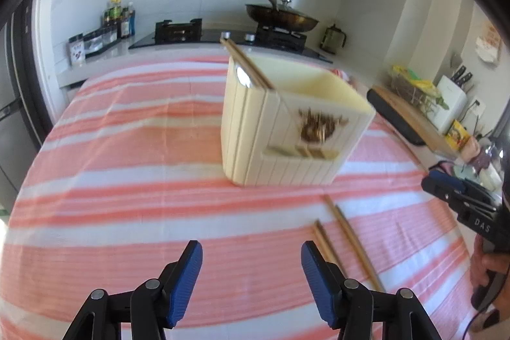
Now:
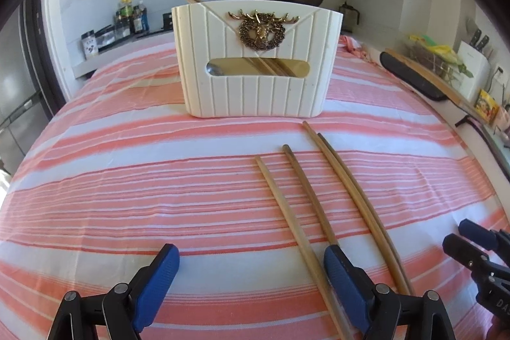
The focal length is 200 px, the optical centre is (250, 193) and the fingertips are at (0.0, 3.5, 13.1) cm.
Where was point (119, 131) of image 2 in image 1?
[157, 192]
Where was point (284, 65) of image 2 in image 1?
[321, 152]
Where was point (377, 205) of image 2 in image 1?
[373, 258]
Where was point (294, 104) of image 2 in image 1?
[319, 177]
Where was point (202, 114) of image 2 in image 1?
[244, 183]
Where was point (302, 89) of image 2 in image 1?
[329, 168]
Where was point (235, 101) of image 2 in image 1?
[276, 176]
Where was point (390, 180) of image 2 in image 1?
[380, 237]
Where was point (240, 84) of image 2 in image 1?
[285, 165]
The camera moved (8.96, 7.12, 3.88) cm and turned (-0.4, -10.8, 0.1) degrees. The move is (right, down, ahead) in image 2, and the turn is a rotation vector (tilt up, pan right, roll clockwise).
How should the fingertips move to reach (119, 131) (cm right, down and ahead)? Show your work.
Match in image 1: (157, 192)
Lens distortion: too large to triangulate
Depth by eye ≈ 19.1 cm
Right of the camera ≈ -15.5 cm
Down from the camera ≈ -7.4 cm
From the fingertips = (right, down, depth) - fingertips = (-15.5, -7.4, 19.1) - (0.0, 3.5, 13.1) = (-15.5, -10.9, 6.0) cm
Between the fingers? no
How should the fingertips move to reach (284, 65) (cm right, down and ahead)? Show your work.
Match in image 1: (321, 152)
Lens distortion: significant, but it mostly cancels in the depth
Corrected for the turn = (321, 152) rotated by (0.4, 10.8, -0.1) degrees = (367, 147)
Shift in x = 367 - 284 = 83 px
Pixels from centre = 367 - 250 = 117 px
Depth = (focal length * move right - pixels from centre * move ahead) / shift = (200 * 8.96 - 117 * 3.88) / 83 = (1792 - 453.96) / 83 = 1338.04 / 83 = 16.1 cm
Right of the camera ≈ 3.2 cm
Down from the camera ≈ -12.2 cm
From the fingertips = (right, down, depth) - fingertips = (3.2, -12.2, 16.1) - (0.0, 3.5, 13.1) = (3.2, -15.7, 3.0) cm
Between the fingers? no
